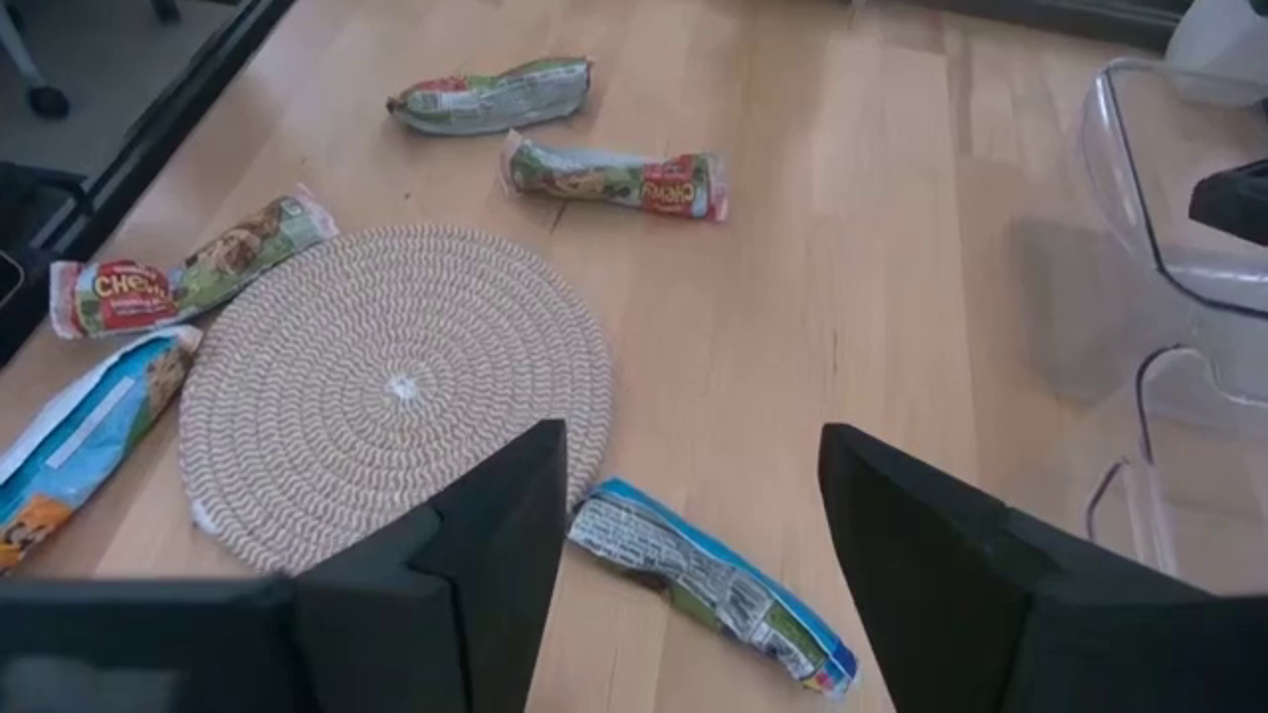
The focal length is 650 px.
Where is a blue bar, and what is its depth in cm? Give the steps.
Location: (716, 591)
Endpoints: (585, 503), (857, 673)
Span in the image = sqrt((857 - 585)^2 + (673 - 503)^2) = 321 px
Physical span ≈ 12.4 cm
Distance from the camera = focal length * physical span / span in the image = 650 * 12.4 / 321 = 25.1 cm
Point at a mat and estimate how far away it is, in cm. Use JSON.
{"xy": [397, 387], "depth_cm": 30.5}
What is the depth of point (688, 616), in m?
0.272
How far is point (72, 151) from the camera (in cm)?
145.1
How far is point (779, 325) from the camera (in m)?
0.349
